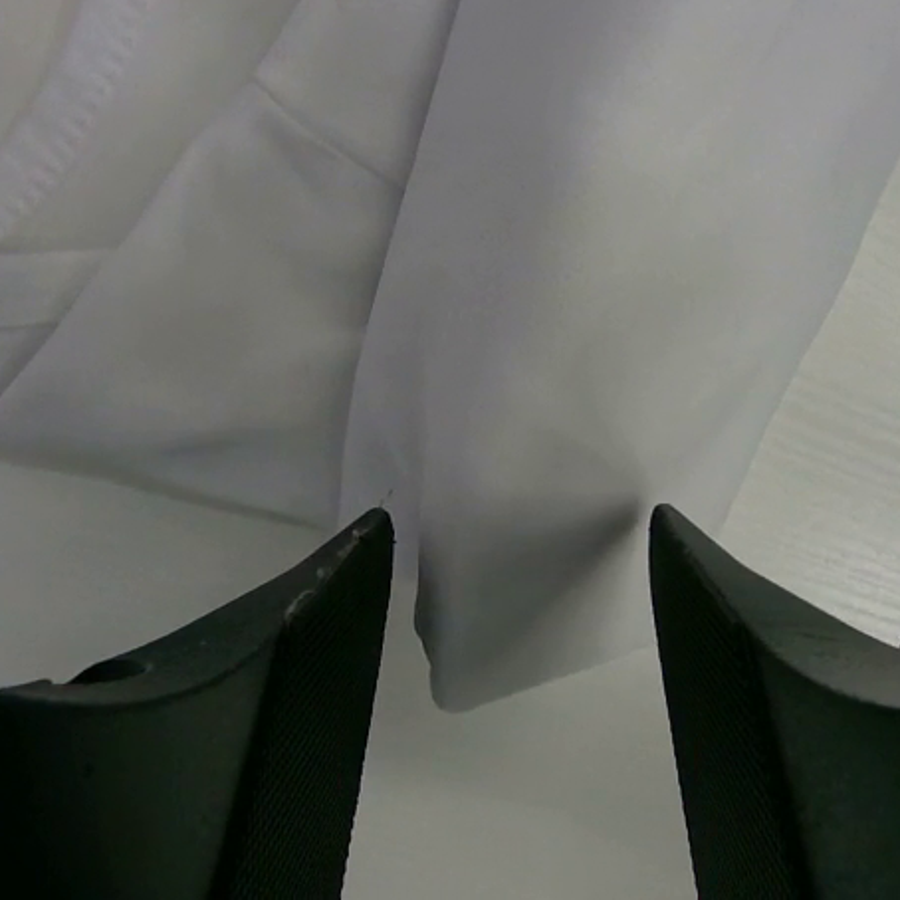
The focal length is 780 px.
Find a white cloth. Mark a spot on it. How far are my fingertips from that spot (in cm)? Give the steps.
Where the fingertips would meet: pixel (513, 525), depth ≈ 14.9 cm
White cloth: pixel (667, 127), depth ≈ 12.0 cm
Ahead = object depth - fingertip depth = 12.0 - 14.9 = -2.9 cm
Right of the fingertips ≈ 2.4 cm
Down from the fingertips ≈ -6.5 cm
Distance = √(ahead² + right² + down²) = √((-2.9)² + 2.4² + (-6.5)²) = 7.5 cm
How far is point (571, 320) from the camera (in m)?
0.124
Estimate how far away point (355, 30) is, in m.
0.161
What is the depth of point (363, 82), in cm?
16.4
